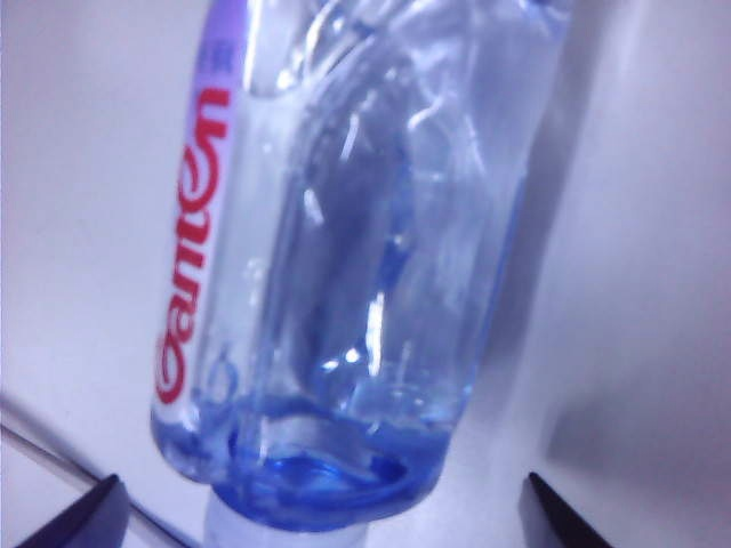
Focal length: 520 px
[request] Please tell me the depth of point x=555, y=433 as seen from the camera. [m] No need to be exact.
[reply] I'd estimate 0.11 m.
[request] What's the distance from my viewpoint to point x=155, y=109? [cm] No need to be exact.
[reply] It's about 14 cm away.
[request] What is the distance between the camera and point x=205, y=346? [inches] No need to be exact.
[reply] It's roughly 3 in from the lens.
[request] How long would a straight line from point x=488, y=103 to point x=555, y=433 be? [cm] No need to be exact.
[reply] About 7 cm.
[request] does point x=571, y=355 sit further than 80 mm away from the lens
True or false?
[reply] True.
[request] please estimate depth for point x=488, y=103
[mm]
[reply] That's 106 mm.
